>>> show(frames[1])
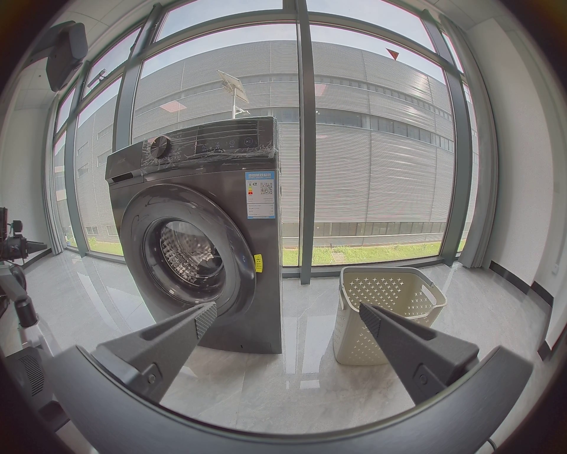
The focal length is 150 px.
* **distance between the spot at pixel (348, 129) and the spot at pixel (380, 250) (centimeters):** 92.2
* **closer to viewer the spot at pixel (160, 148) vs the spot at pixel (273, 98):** spot at pixel (160, 148)
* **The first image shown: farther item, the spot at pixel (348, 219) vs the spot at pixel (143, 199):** spot at pixel (348, 219)
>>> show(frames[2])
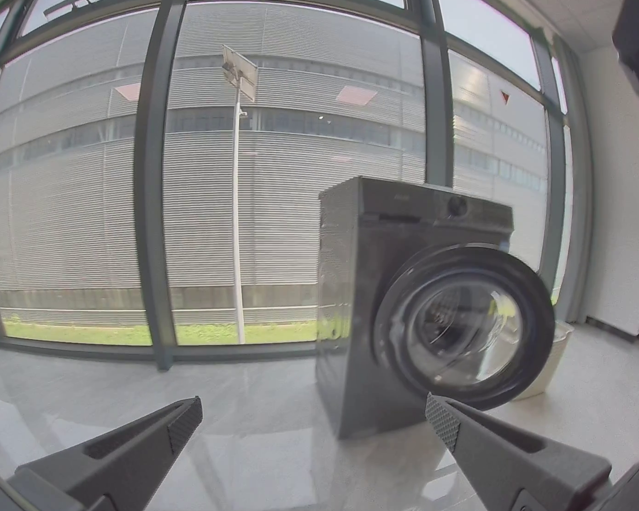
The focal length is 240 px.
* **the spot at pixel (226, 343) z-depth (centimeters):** 118.3
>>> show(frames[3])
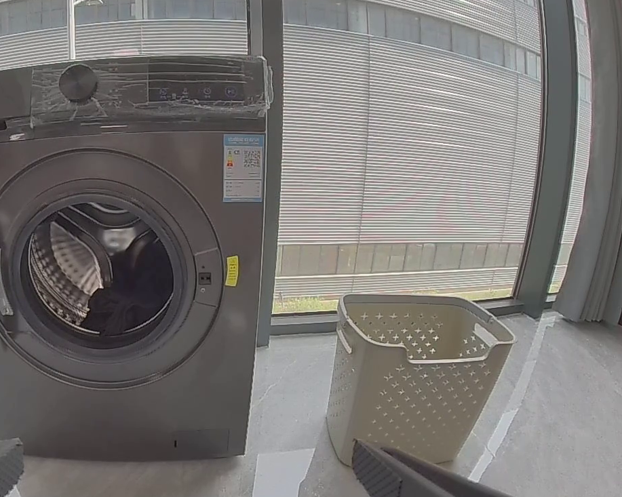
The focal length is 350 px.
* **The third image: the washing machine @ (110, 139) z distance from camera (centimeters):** 46.5
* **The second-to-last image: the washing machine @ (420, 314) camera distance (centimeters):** 63.1
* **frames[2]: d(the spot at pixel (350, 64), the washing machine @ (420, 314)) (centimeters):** 130.4
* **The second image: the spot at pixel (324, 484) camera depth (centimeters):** 50.6
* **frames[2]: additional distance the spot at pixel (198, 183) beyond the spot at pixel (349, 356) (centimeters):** 43.3
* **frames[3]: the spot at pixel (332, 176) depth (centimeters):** 128.9
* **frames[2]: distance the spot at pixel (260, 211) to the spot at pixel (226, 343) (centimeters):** 72.6
